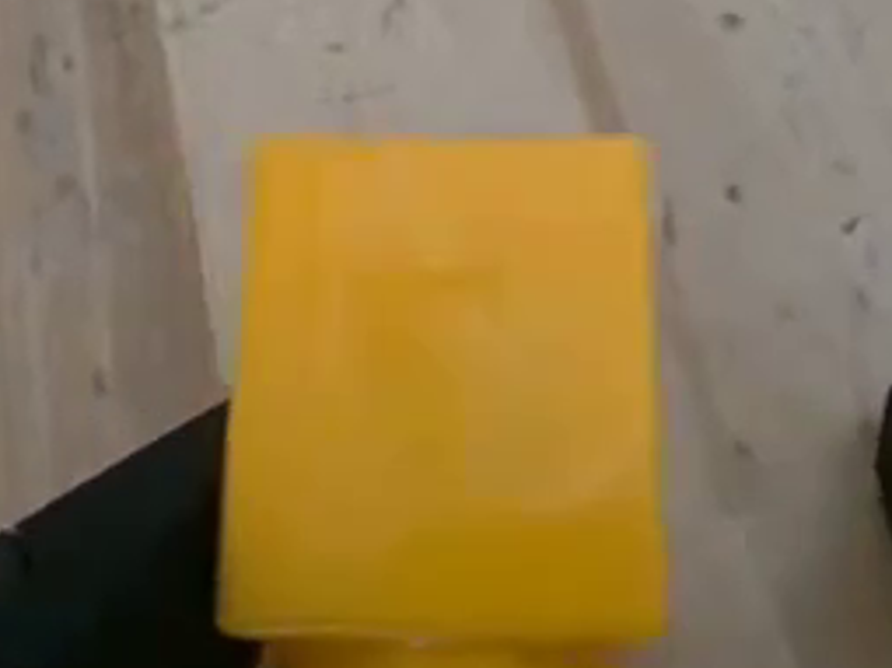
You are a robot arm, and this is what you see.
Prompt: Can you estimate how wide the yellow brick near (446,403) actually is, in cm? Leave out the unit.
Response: 2.9

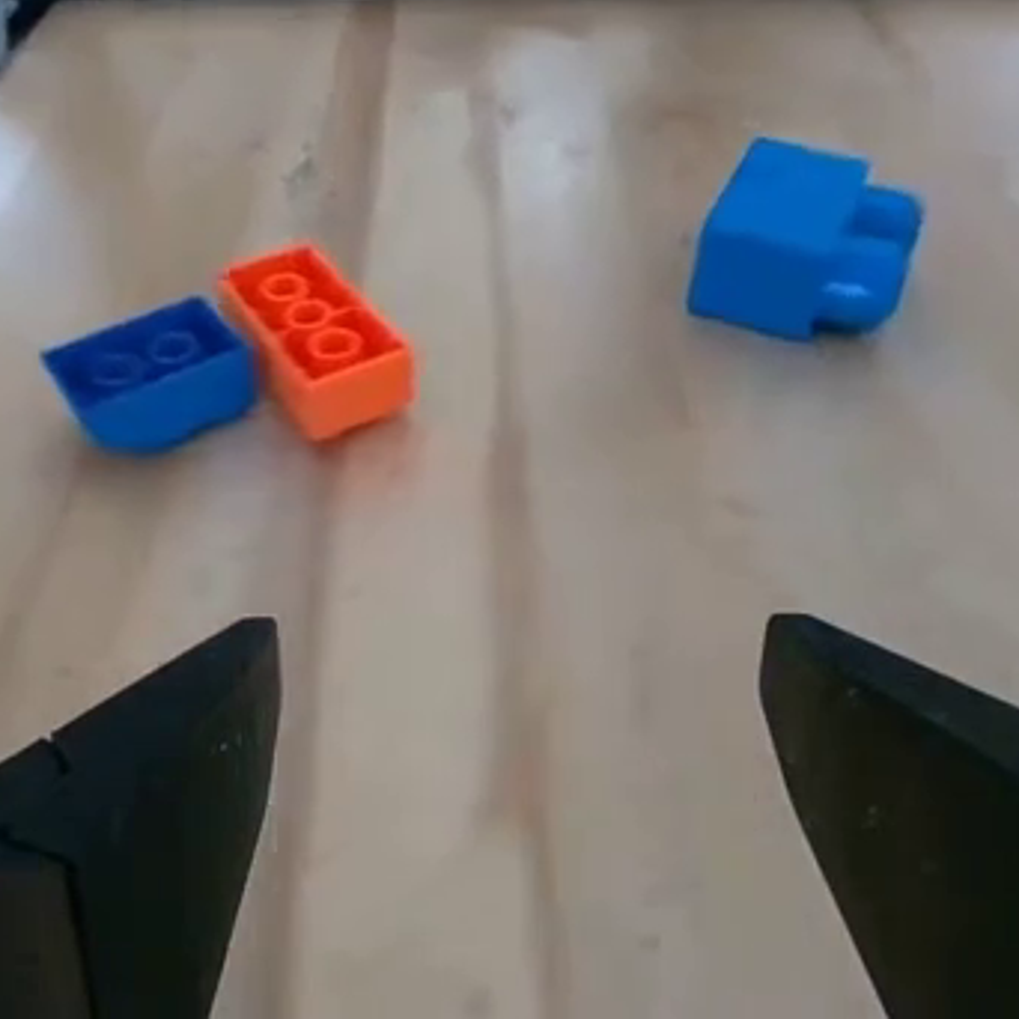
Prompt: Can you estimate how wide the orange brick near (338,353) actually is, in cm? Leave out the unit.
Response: 3.5

